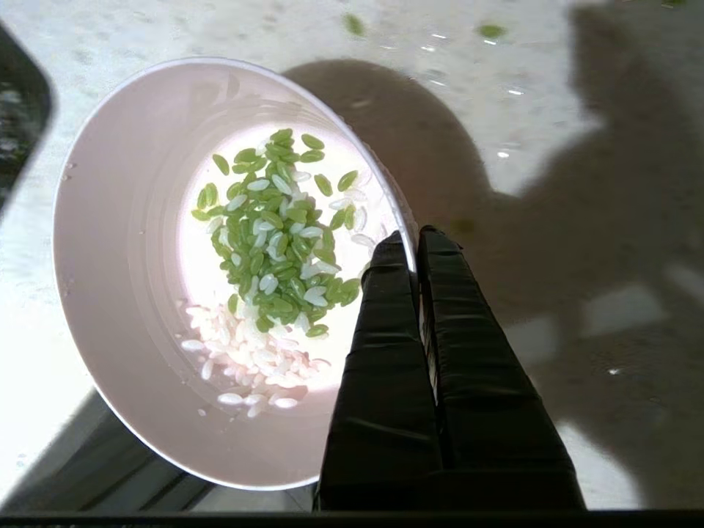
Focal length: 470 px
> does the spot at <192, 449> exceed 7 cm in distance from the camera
yes
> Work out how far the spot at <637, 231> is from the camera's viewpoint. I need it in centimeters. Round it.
Close to 15 cm.
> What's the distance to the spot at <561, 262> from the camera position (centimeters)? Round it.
I'd say 16 cm.
